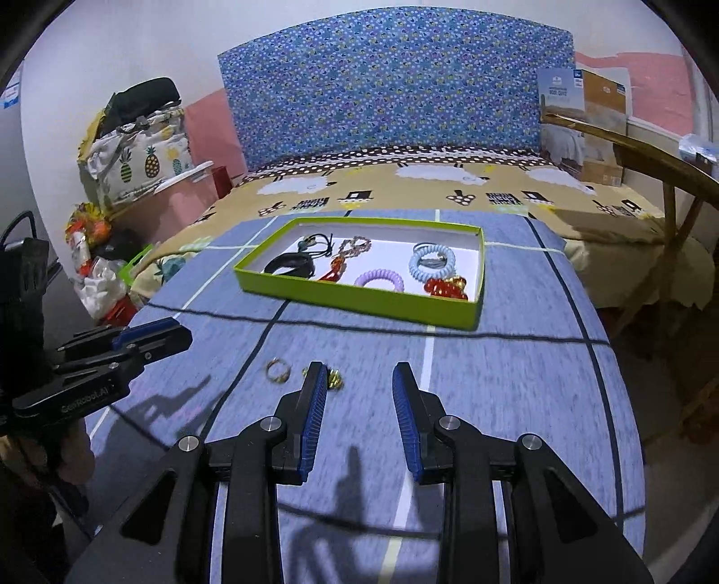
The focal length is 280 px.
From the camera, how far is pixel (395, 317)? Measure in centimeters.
about 26 cm
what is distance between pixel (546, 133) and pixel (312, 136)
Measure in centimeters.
about 124 cm
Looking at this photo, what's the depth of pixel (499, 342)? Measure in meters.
about 0.21 m
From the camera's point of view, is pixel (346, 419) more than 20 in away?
no
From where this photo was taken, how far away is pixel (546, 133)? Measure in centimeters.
about 96 cm
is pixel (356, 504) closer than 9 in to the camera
yes
